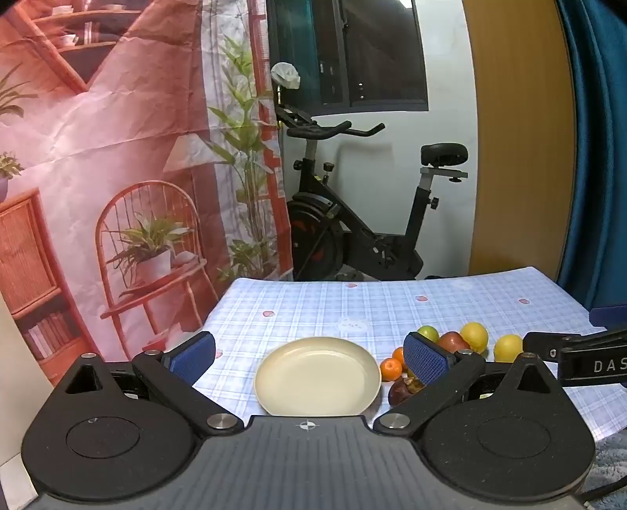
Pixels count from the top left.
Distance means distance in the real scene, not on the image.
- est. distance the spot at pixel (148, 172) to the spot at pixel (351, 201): 114.6 centimetres
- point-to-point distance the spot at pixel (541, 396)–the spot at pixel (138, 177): 99.8 centimetres
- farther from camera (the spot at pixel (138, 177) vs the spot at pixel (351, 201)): the spot at pixel (351, 201)
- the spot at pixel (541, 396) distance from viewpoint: 5.5 centimetres
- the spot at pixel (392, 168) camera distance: 145.8 centimetres
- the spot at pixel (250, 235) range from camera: 126.1 centimetres
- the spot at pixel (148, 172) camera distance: 81.3 centimetres
